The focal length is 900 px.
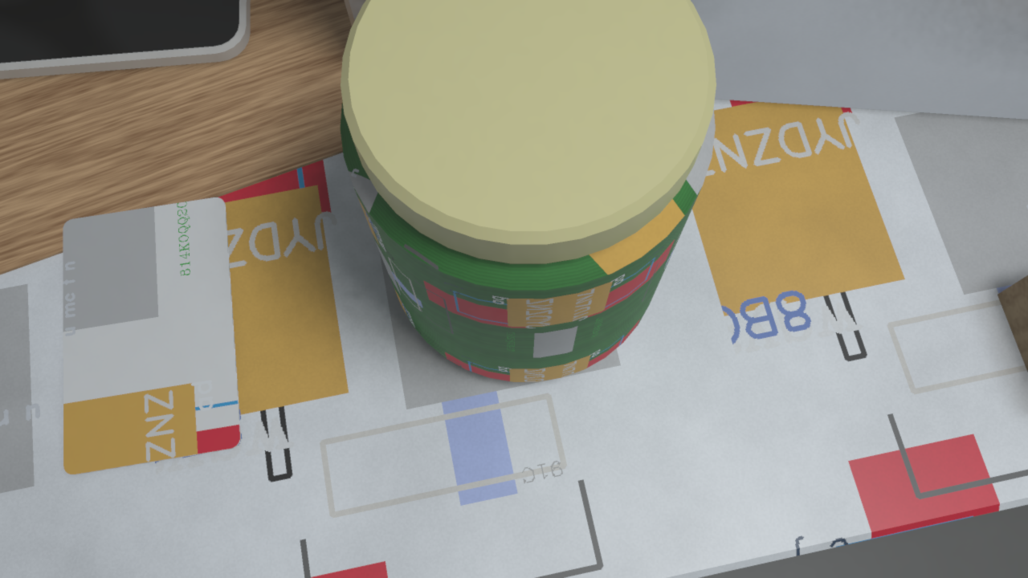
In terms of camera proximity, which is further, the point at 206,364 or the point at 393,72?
the point at 206,364

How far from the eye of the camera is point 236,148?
0.310 meters

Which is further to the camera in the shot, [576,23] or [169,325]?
[169,325]

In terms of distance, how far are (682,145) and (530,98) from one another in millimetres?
33

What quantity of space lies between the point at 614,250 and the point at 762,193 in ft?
0.425

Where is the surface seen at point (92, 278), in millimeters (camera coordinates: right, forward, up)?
(-138, 294, 4)

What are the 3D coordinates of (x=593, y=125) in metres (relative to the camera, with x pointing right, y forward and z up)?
(0.016, 0.186, 0.034)

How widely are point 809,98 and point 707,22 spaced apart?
0.190 feet

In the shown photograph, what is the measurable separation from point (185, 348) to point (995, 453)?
10.05 inches

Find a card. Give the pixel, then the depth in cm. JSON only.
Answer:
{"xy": [148, 337], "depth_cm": 28.7}

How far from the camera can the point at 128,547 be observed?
0.880ft

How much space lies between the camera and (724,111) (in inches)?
12.42

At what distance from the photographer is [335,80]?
319 mm

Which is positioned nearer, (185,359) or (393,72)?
(393,72)

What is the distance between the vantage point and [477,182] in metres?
0.181

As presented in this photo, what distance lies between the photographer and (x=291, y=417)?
28.1cm

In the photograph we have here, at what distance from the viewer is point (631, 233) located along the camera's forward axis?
19.0cm

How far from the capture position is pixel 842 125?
31.3cm
